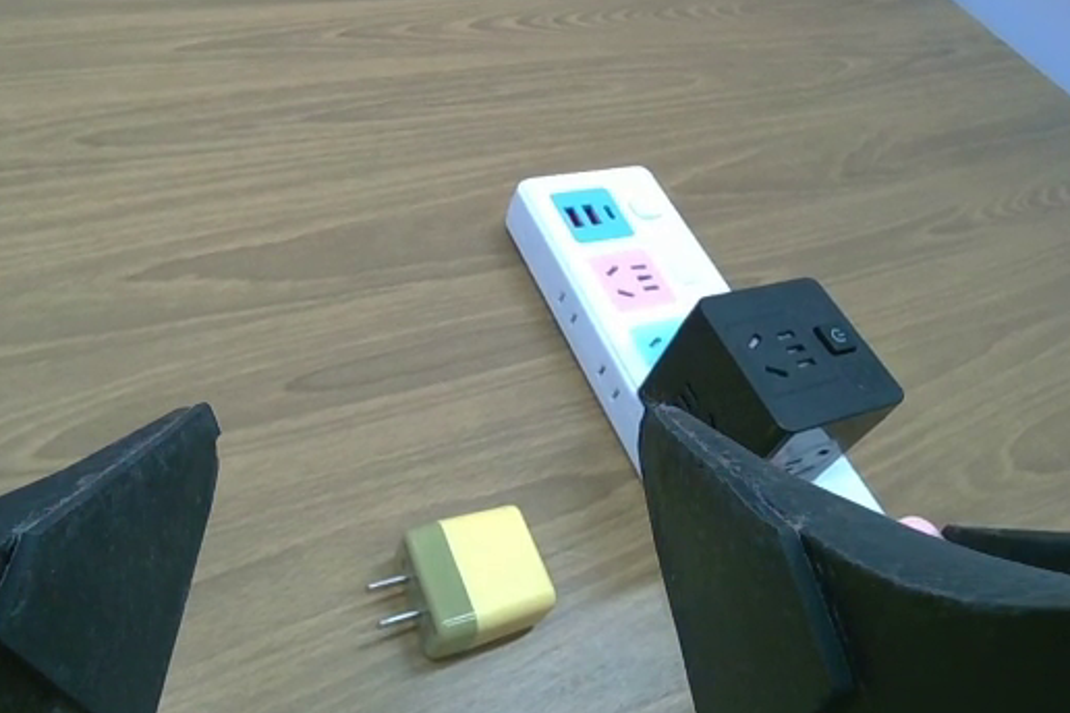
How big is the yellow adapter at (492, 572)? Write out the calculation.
Physical size ≈ 4.8 cm
Edges: (408, 601), (540, 557)
Apparent size = sqrt((540 - 408)^2 + (601 - 557)^2) = 139 px
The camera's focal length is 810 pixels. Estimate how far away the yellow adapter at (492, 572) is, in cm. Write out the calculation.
Distance from the camera = focal length * physical size / apparent size = 810 * 4.8 / 139 = 28.0 cm
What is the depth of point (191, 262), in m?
0.363
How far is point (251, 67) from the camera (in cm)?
45.8
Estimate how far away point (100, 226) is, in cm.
36.5
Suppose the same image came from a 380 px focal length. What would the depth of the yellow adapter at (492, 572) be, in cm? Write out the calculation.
Distance from the camera = focal length * physical size / apparent size = 380 * 4.8 / 139 = 13.1 cm
